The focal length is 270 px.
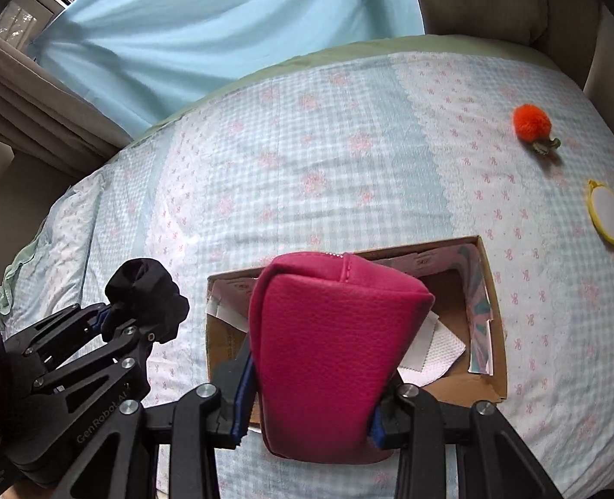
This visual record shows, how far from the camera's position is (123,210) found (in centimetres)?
61.7

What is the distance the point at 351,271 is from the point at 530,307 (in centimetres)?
33.5

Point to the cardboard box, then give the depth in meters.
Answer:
[494, 324], 0.194 meters

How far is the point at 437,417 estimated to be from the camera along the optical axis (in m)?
0.059

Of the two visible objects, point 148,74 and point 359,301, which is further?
point 148,74

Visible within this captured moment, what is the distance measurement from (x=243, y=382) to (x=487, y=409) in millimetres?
83

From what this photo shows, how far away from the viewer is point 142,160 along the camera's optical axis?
66.0 cm

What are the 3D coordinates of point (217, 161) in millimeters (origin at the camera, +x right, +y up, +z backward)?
(-186, 189, -513)

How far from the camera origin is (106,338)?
124 millimetres

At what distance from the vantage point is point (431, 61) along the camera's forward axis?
0.412 m

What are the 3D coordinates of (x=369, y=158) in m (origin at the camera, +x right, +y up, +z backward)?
(0.097, 0.144, -0.389)

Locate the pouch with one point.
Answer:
(330,350)

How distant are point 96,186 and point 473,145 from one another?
1.090m

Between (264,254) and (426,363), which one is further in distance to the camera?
(264,254)

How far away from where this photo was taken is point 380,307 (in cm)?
7.1

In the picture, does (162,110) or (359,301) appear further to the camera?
(162,110)

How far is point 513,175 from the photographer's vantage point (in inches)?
11.94

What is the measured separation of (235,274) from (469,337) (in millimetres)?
297

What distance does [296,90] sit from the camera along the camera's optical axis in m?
0.501
